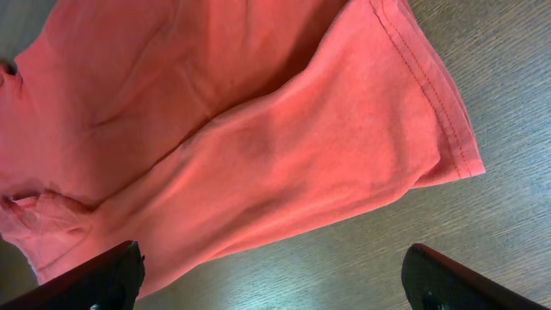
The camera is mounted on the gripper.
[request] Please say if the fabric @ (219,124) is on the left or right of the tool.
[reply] Left.
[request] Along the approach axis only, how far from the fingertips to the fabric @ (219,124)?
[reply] 18.6 cm.
